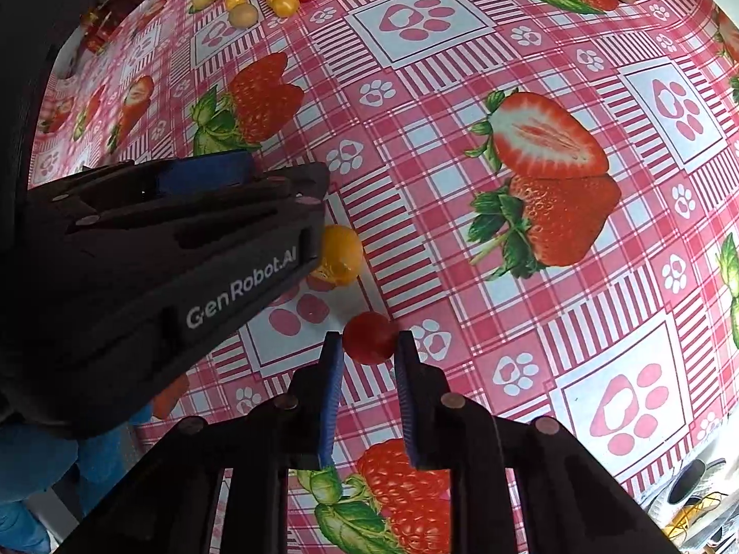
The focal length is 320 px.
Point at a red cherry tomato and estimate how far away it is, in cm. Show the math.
Location: (370, 334)
Edge pixels: (364, 364), (374, 311)
Size in the image = √((374 − 364)² + (364 − 311)²) = 54 px
Real size ≈ 2.1 cm
Depth = focal length × real size ÷ size in the image = 320 × 2.1 ÷ 54 = 12.4 cm
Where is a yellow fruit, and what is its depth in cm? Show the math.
Location: (342, 251)
Edge pixels: (333, 283), (349, 227)
Size in the image = √((349 − 333)² + (283 − 227)²) = 58 px
Real size ≈ 2.3 cm
Depth = focal length × real size ÷ size in the image = 320 × 2.3 ÷ 58 = 12.7 cm
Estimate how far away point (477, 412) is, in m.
0.068
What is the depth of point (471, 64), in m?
0.137
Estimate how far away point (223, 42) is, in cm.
19.7
